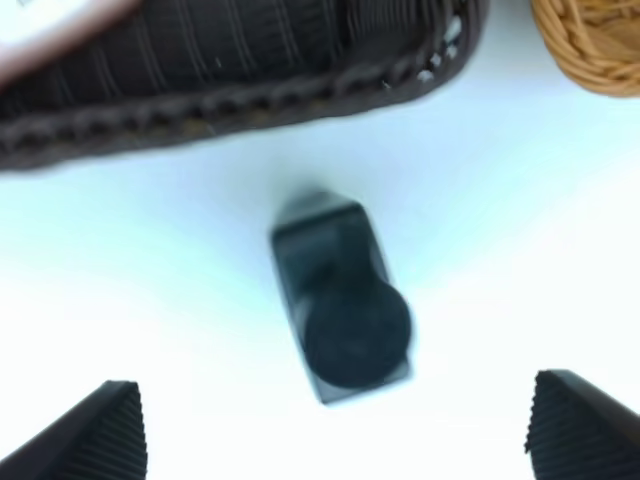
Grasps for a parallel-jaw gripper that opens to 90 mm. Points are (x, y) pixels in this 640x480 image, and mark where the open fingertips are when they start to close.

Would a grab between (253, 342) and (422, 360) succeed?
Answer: Yes

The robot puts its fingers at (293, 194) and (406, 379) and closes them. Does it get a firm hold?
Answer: Yes

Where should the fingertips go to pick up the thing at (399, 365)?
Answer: [[257, 327], [420, 264]]

